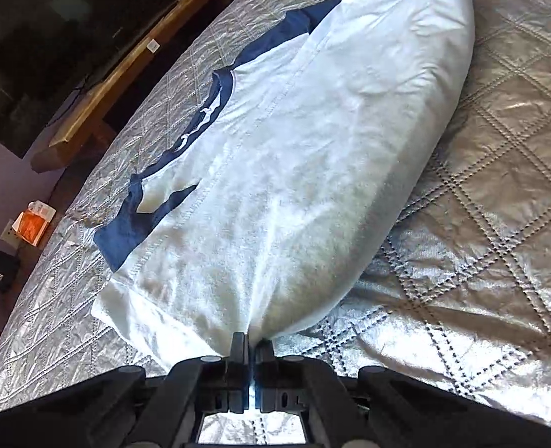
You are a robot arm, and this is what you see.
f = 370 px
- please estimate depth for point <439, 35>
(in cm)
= 21.4
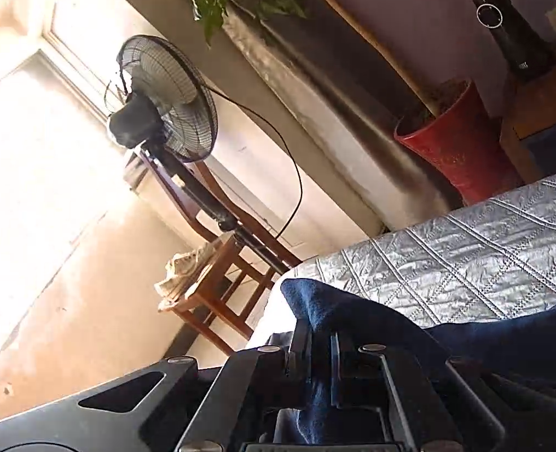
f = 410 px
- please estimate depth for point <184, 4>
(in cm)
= 109.0
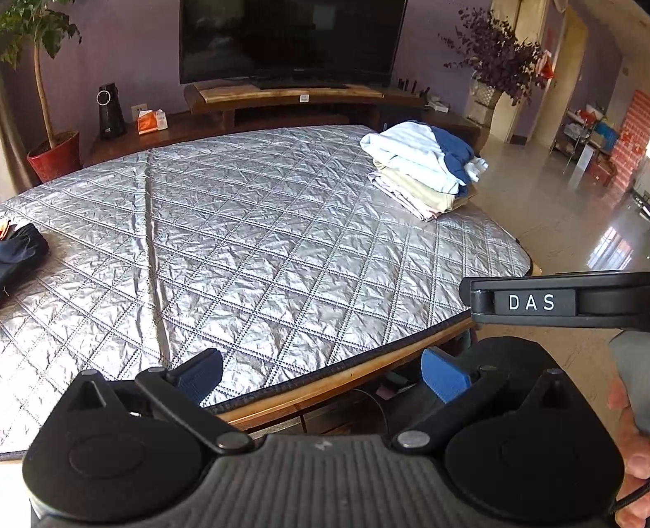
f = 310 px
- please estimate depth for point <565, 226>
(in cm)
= 157.8
